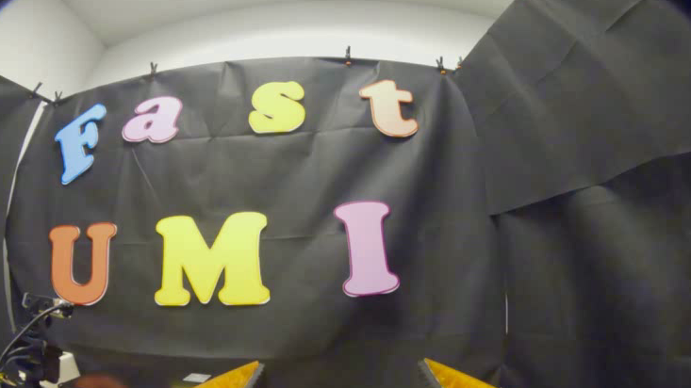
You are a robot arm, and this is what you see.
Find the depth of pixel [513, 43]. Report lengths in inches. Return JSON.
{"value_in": 30.5}
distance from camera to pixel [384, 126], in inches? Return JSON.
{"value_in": 39.4}
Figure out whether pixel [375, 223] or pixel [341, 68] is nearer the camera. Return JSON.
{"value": "pixel [375, 223]"}
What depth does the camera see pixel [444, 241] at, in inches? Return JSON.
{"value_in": 34.4}
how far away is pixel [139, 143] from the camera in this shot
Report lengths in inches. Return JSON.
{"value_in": 34.3}
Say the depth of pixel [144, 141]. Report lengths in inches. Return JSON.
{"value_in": 34.5}
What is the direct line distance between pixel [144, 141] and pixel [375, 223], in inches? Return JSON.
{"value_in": 33.3}
